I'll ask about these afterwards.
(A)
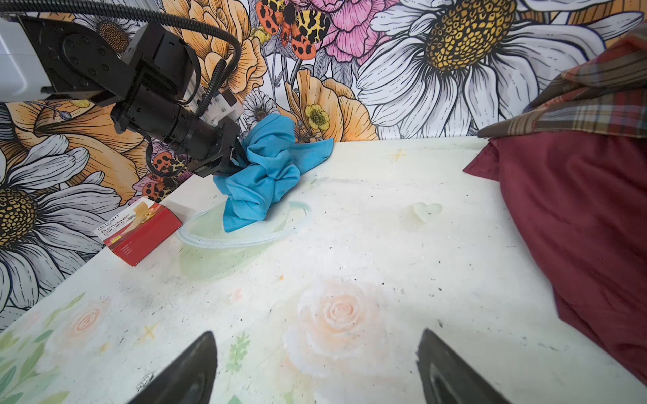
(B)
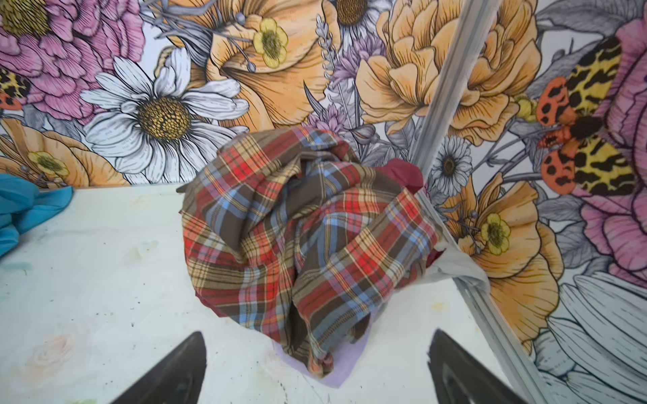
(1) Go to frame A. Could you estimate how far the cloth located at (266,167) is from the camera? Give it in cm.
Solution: 37.3 cm.
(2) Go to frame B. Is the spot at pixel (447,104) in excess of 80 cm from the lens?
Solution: No.
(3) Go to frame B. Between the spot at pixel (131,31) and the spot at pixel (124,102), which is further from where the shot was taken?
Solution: The spot at pixel (124,102).
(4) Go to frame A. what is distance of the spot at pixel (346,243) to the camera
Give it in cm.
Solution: 28.4 cm.
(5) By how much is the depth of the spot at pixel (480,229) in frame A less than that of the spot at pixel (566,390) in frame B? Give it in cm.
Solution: 5.1 cm.
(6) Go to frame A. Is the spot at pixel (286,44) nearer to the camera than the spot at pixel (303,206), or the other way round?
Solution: The spot at pixel (303,206).
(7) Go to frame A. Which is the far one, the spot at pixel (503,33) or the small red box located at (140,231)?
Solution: The small red box located at (140,231).
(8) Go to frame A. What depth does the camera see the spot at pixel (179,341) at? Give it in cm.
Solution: 25.9 cm.
